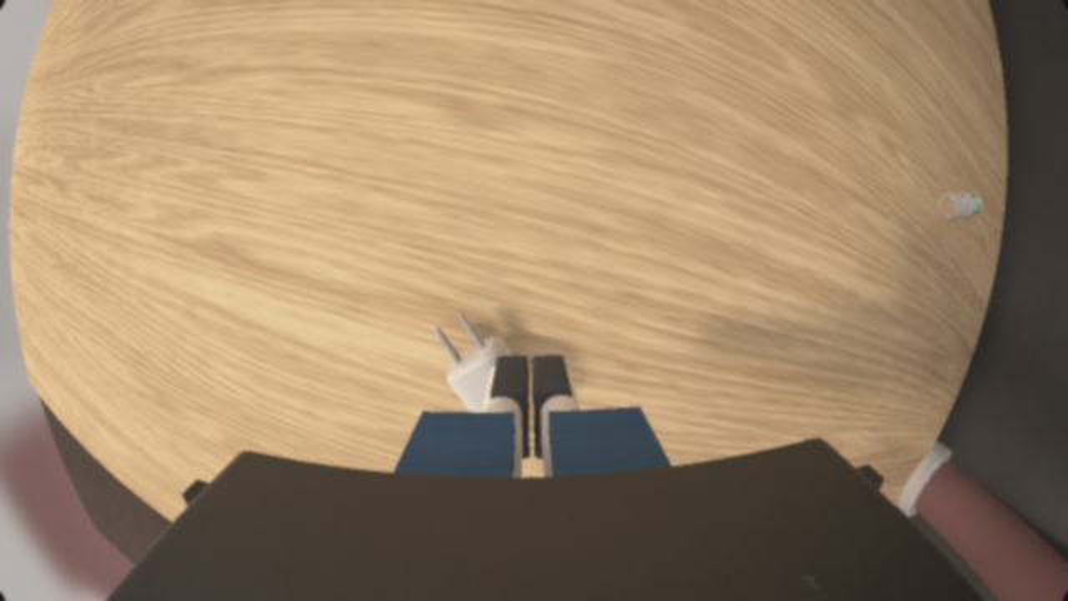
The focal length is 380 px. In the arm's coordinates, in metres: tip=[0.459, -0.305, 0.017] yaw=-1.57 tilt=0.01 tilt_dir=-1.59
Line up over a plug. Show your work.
Plug: at (473, 366)
Where the gripper would land: (527, 322)
Offset right in the image ≈ -0.022 m
Offset up in the image ≈ -0.010 m
Image right, in the arm's axes = (cos(yaw), sin(yaw)) = (cos(-1.57), sin(-1.57)) = (0.001, -1.000)
Image up, in the arm's axes = (-sin(yaw), cos(yaw)) = (1.000, 0.001)
Move = offset right × image right + offset up × image up = -0.022 × (0.001, -1.000) + (-0.010) × (1.000, 0.001) = (-0.010, 0.022) m
New position = tip + move = (0.459, -0.305) + (-0.010, 0.022) = (0.449, -0.283) m
Distance to move = √((-0.010)² + 0.022²) = 0.024 m
Lined up before moving (within 0.02 m)? 0.024 ≥ 0.02, so no
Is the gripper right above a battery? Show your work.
Battery: at (948, 206)
Where the gripper would land: (527, 322)
Offset right in the image ≈ 0.312 m
Offset up in the image ≈ 0.079 m
Image right, in the arm's axes = (cos(yaw), sin(yaw)) = (cos(-1.57), sin(-1.57)) = (0.001, -1.000)
Image up, in the arm's axes = (-sin(yaw), cos(yaw)) = (1.000, 0.001)
Move = offset right × image right + offset up × image up = 0.312 × (0.001, -1.000) + 0.079 × (1.000, 0.001) = (0.079, -0.312) m
New position = tip + move = (0.459, -0.305) + (0.079, -0.312) = (0.538, -0.617) m
Distance to move = √(0.079² + (-0.312)²) = 0.322 m
Lined up (within 0.02 m)? 0.322 ≥ 0.02, so no
